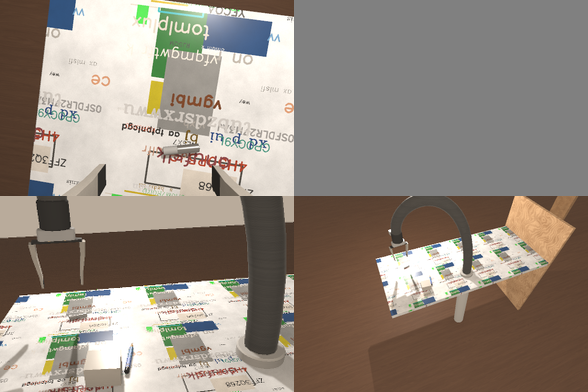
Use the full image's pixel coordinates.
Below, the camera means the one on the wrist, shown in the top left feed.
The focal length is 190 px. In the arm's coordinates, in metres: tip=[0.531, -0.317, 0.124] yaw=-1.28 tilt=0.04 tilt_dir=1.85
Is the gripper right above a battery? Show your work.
Battery: pixel (181, 149)
Spot straight below the gripper: (161, 143)
Offset right in the picture ≈ 0.024 m
Offset up in the picture ≈ -0.004 m
Picture right, in the arm's axes = (cos(yaw), sin(yaw)) = (cos(-1.28), sin(-1.28)) = (0.287, -0.958)
Picture up, in the arm's axes = (-sin(yaw), cos(yaw)) = (0.958, 0.287)
Move = offset right × picture right + offset up × picture up = 0.024 × (0.287, -0.958) + (-0.004) × (0.958, 0.287) = (0.003, -0.024) m
Goal = tip + move = (0.531, -0.317) + (0.003, -0.024) = (0.534, -0.341) m
Length of the move = √(0.003² + (-0.024)²) = 0.024 m
Lined up (within 0.02 m)? 0.024 ≥ 0.02, so no
